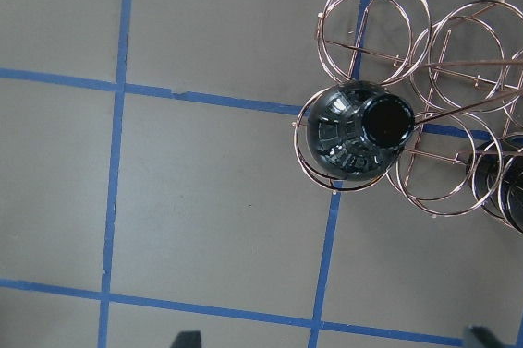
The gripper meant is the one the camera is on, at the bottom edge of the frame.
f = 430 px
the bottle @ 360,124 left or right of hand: right
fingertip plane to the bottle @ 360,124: 5.3 cm
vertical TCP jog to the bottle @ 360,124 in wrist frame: up: 8.1 cm
